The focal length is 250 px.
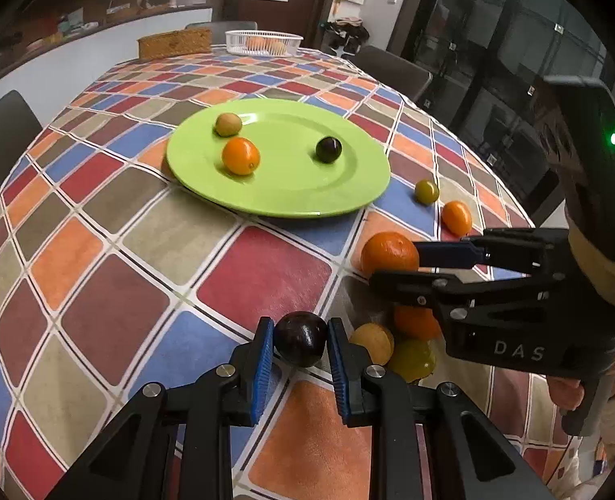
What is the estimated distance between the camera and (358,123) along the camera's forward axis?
34.4cm

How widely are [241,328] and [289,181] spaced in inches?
5.18

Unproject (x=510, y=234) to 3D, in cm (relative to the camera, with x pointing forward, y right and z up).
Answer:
(12.6, 13.7, 1.2)

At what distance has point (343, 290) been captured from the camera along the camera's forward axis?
0.534 feet

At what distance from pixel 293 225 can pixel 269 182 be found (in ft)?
0.159

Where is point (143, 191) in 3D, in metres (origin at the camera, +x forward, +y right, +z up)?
(0.179, -0.142, 0.053)

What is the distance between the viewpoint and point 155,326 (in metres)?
0.121

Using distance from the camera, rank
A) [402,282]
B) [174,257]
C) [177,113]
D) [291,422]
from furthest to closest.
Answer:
[177,113], [174,257], [402,282], [291,422]

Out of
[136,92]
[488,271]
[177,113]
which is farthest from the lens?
[136,92]

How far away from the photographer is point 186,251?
155mm

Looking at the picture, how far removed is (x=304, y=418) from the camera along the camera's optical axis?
0.110m

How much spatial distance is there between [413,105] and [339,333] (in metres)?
0.661

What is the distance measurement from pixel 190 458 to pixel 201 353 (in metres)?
0.089

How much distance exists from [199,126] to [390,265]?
232 mm

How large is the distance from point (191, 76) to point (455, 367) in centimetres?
62.8

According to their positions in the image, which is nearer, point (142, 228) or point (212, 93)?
point (142, 228)

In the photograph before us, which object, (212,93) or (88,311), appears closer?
(88,311)

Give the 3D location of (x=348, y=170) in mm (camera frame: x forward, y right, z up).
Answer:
(237, 41, 80)

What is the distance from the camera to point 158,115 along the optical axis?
0.872 feet

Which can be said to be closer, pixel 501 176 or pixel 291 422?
pixel 291 422

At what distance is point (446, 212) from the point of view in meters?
0.225

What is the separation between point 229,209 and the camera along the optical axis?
18.4cm

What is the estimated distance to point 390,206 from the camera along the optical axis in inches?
9.00
